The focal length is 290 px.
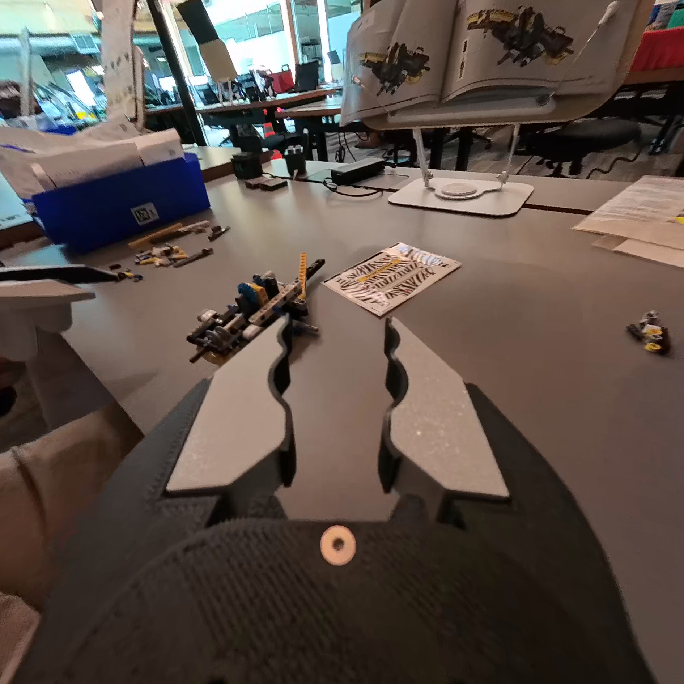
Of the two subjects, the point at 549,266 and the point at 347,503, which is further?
the point at 549,266

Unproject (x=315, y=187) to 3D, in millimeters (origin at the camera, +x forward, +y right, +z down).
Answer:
(686, -61, -363)

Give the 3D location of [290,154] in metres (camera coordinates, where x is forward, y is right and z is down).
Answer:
(0.754, -0.132, -0.483)

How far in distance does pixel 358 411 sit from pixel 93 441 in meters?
0.255

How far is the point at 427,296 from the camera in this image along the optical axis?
32.6cm

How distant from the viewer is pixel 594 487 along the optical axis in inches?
6.70

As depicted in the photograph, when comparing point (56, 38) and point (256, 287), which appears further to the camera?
point (56, 38)

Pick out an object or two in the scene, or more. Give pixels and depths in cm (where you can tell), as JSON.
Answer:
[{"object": "blue bin", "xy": [117, 211], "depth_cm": 52.6}, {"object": "instruction book", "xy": [462, 53], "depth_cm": 36.0}, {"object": "striped sticker sheet", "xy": [391, 284], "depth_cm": 34.9}, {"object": "long yellow beam", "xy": [302, 273]}]

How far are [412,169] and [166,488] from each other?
2.677ft

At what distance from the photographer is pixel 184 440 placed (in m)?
0.072

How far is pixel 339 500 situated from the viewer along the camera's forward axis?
17.9 centimetres

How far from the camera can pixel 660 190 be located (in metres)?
0.467

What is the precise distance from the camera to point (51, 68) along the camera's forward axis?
4.373 m

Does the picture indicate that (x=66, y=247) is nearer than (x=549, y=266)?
No

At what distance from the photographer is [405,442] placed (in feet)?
0.238

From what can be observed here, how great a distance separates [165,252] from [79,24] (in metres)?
6.999

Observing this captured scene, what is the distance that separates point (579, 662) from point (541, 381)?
0.743ft

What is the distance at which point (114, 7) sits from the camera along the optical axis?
1.014 m
